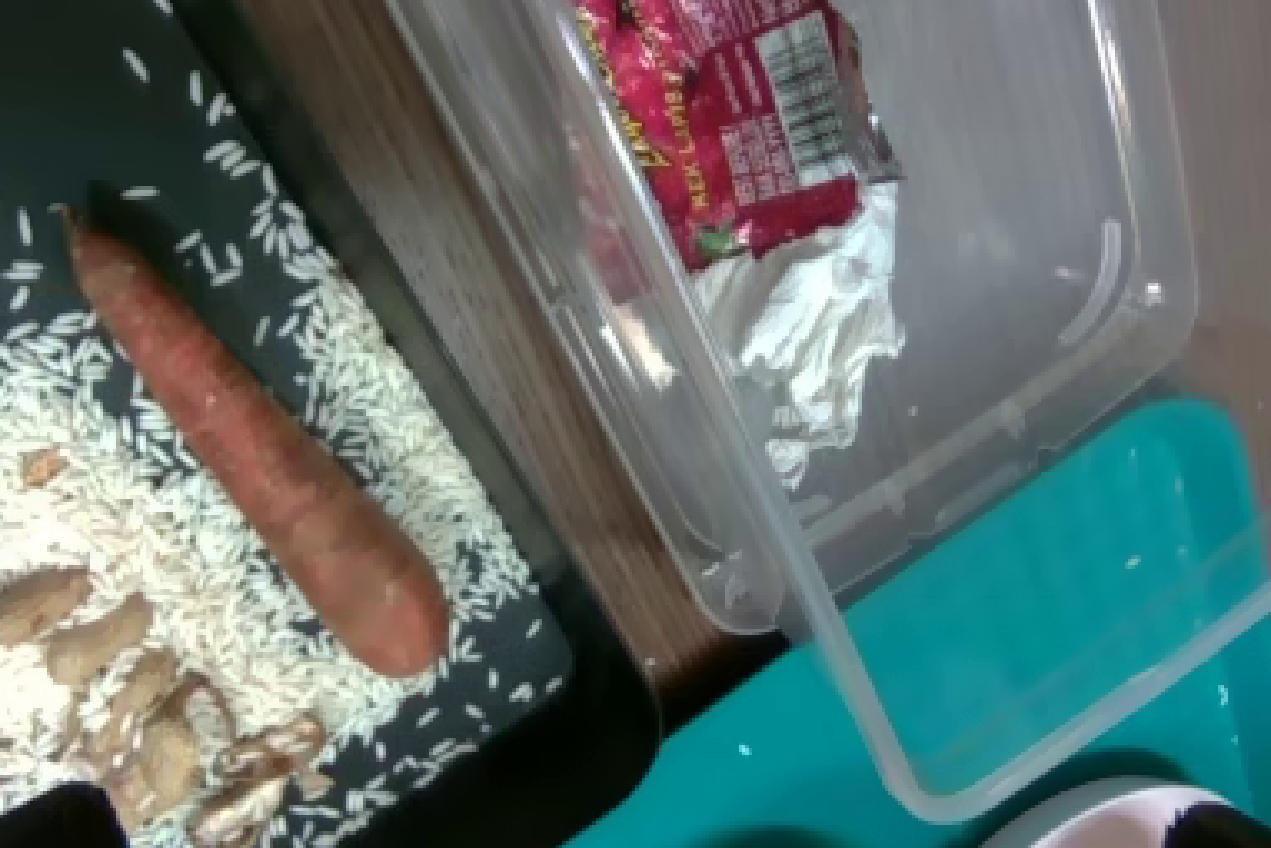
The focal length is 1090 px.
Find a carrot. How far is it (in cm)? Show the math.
Position in the image: (344, 547)
Edges: (67, 232), (435, 661)
Size in the image = sqrt((435 - 67)^2 + (661 - 232)^2) = 565 px
True size: about 12.2 cm
Distance = focal length * true size / size in the image = 1090 * 12.2 / 565 = 23.5 cm
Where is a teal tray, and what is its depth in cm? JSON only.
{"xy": [763, 796], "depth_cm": 35.5}
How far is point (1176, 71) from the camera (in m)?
0.305
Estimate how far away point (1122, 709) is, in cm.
24.9
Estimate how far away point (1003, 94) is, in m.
0.301
